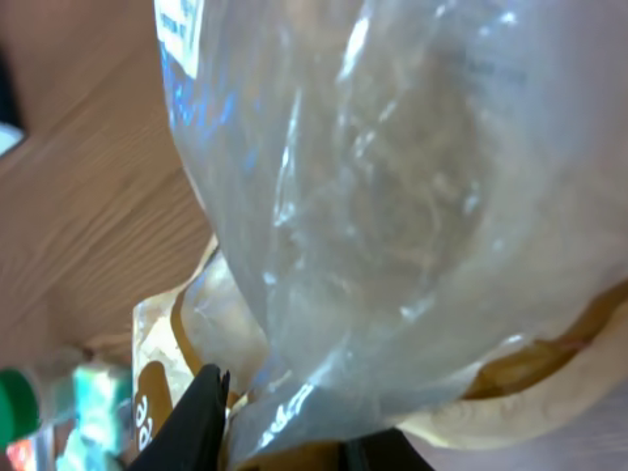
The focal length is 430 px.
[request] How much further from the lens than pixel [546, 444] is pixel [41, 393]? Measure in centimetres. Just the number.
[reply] 13.0
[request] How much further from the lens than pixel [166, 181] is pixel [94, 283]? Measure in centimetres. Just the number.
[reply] 5.9
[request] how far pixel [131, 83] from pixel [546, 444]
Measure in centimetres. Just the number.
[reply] 38.4
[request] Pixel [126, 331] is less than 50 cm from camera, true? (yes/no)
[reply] Yes.
